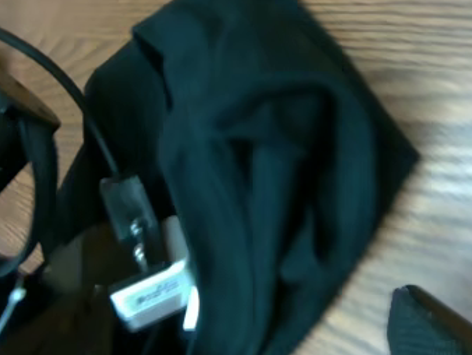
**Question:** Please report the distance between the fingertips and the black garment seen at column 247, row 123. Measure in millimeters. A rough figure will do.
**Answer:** The fingertips are 112mm from the black garment seen at column 247, row 123.

